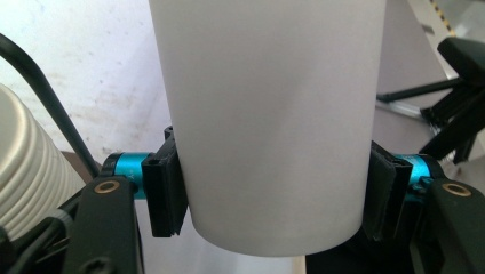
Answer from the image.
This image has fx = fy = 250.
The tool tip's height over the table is 10.5 centimeters.
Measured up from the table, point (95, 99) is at 0.0 centimeters.
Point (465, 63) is 5.5 centimeters above the table.
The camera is 19.8 centimeters above the table.
